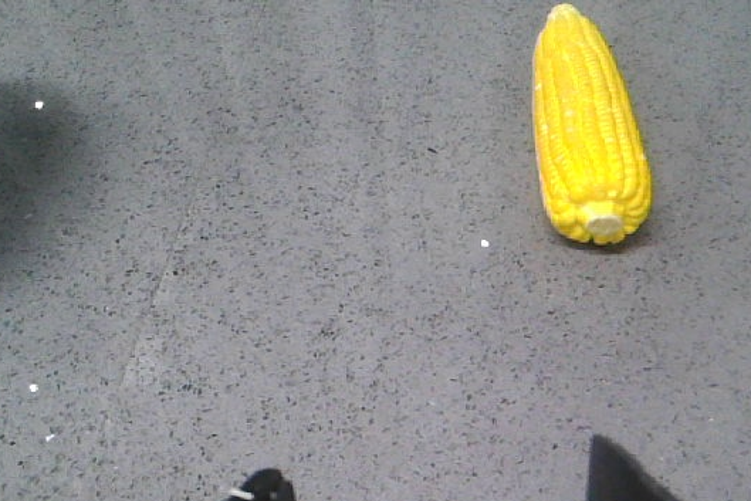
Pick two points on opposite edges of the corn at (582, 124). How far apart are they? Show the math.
Real size ≈ 4.8 cm
Endpoints: (535, 130), (633, 118)
Size in the image = √((633 − 535)² + (130 − 118)²) = 99 px
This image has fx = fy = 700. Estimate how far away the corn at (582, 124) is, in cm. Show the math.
Depth = focal length × real size ÷ size in the image = 700 × 4.8 ÷ 99 = 33.9 cm
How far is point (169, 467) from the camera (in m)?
0.281
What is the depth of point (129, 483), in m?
0.277
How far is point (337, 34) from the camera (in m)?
0.457
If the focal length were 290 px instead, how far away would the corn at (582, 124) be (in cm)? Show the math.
Depth = focal length × real size ÷ size in the image = 290 × 4.8 ÷ 99 = 14.1 cm
